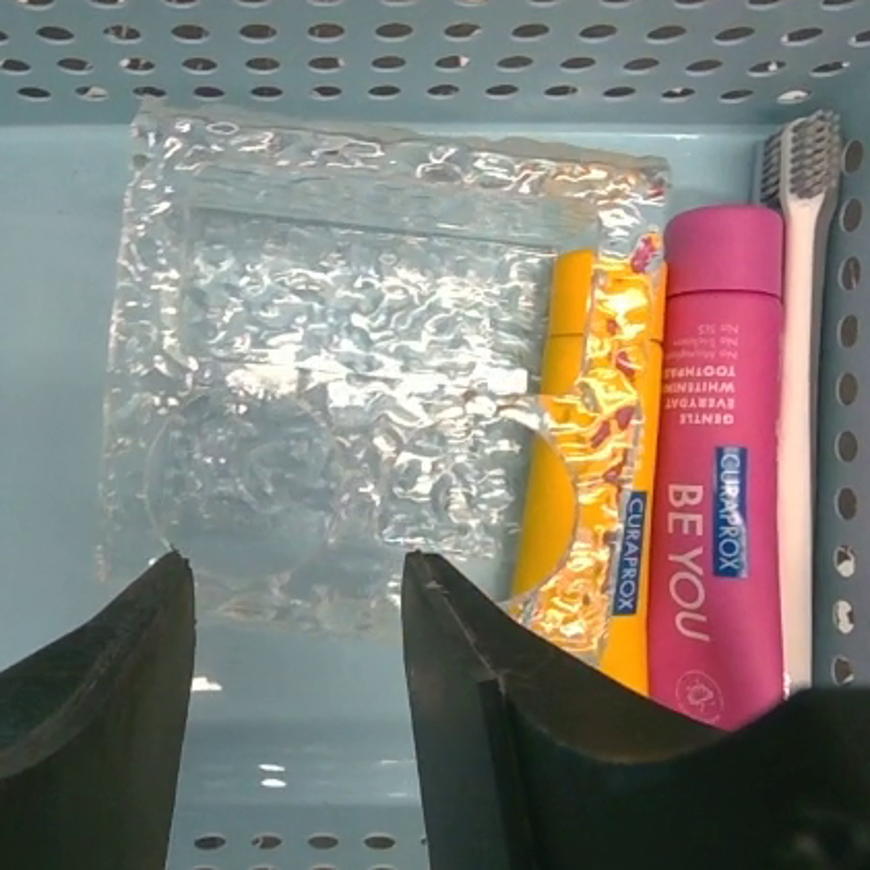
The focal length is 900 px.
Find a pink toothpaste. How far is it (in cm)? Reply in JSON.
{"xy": [713, 532], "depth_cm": 22.0}
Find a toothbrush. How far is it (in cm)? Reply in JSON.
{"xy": [804, 149], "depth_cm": 21.8}
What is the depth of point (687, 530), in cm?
22.4
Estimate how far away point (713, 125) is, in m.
0.242
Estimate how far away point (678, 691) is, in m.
0.233
